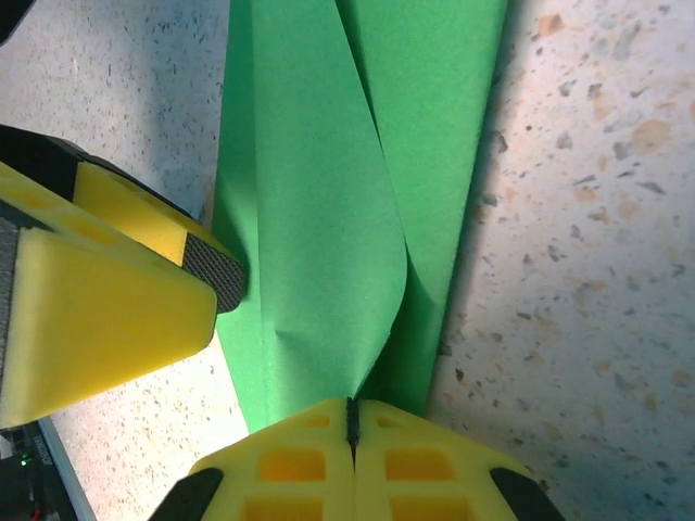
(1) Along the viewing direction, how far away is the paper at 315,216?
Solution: around 4.1 in
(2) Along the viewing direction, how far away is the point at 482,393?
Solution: around 3.3 in
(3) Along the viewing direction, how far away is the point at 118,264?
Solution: around 3.1 in
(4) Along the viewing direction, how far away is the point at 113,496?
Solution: around 10.5 in
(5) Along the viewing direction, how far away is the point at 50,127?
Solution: around 11.5 in
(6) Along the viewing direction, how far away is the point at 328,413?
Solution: around 3.3 in
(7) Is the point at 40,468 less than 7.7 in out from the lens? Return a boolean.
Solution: false
